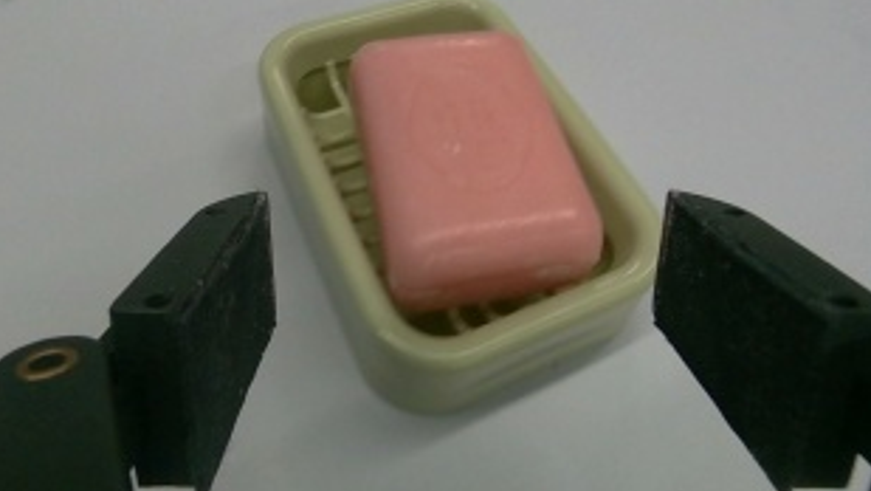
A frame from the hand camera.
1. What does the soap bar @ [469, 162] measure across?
5 cm.
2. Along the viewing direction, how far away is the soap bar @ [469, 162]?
15 cm.
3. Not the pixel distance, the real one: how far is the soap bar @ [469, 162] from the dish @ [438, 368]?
5 cm.
